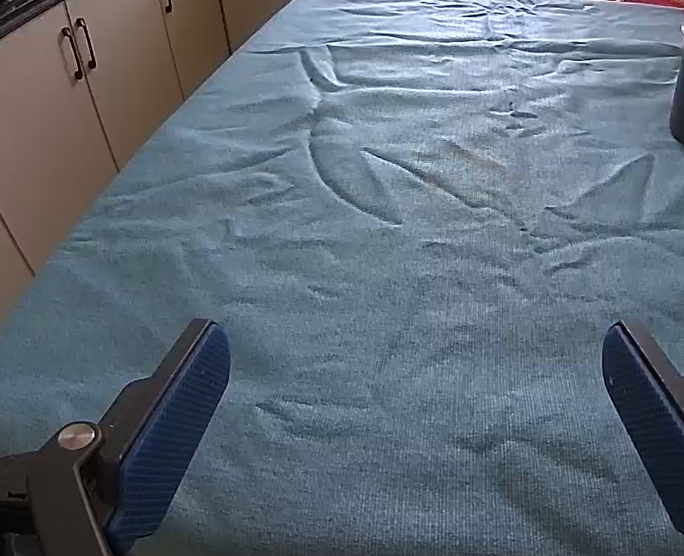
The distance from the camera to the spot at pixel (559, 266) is 27.2 cm.
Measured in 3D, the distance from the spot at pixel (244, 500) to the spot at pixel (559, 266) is 19.9 cm.
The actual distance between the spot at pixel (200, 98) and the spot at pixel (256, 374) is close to 32.7 cm.
